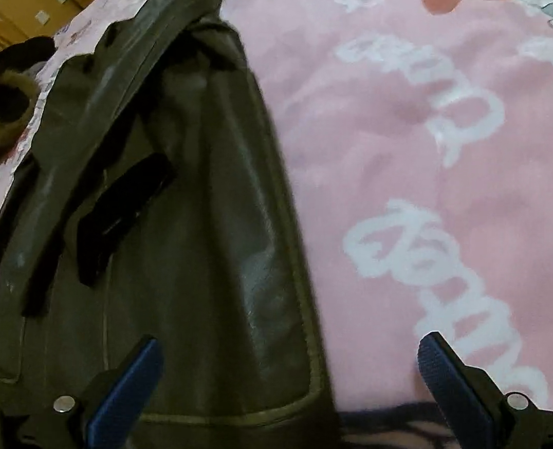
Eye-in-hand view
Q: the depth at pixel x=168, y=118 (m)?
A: 0.286 m.
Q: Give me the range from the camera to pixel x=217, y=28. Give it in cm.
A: 30.5 cm.
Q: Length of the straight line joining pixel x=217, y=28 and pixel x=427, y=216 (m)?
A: 0.296 m.
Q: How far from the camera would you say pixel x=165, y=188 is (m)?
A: 0.252 m.
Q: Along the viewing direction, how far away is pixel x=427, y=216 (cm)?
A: 18.6 cm.
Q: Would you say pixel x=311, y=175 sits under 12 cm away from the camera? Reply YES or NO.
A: NO.
